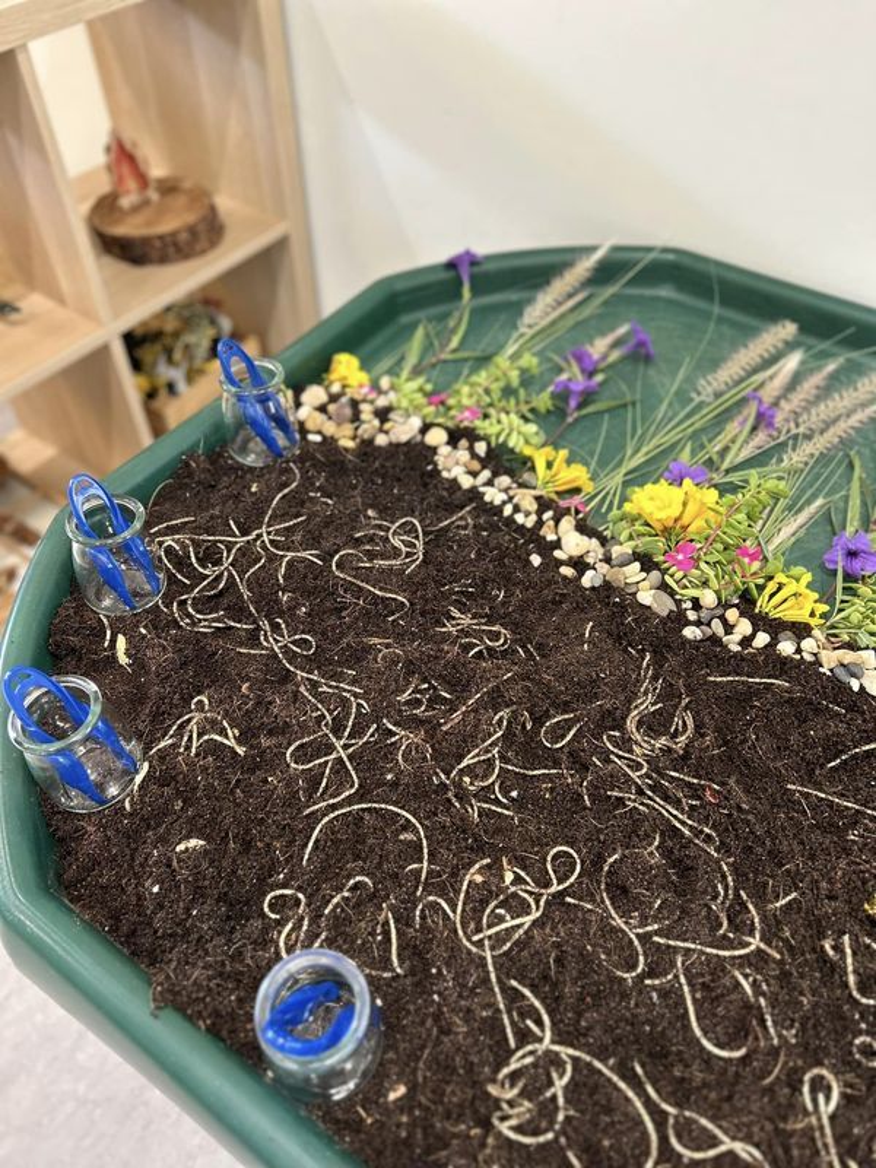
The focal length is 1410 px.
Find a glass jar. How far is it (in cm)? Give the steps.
Position in the image: (319, 1025)
Edges: (304, 949), (333, 1101)
Apparent span = sqrt((333 - 304)^2 + (1101 - 949)^2) = 155 px
Physical span: about 8.8 cm
Depth = focal length * physical span / apparent span = 1410 * 8.8 / 155 = 80.1 cm
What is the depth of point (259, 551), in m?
1.032
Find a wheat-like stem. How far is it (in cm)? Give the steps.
Position in the image: (746, 359)
Edges: (695, 397), (793, 323)
Apparent span = sqrt((793 - 695)^2 + (397 - 323)^2) = 123 px
Physical span: about 10.2 cm
Depth = focal length * physical span / apparent span = 1410 * 10.2 / 123 = 116.9 cm
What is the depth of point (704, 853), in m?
0.880
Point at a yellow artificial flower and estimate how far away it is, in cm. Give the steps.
Position in the image: (675, 507)
Edges: (627, 502), (720, 511)
Apparent span = sqrt((720 - 627)^2 + (511 - 502)^2) = 93 px
Physical span: about 6.9 cm
Depth = focal length * physical span / apparent span = 1410 * 6.9 / 93 = 104.6 cm
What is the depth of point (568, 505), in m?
1.070
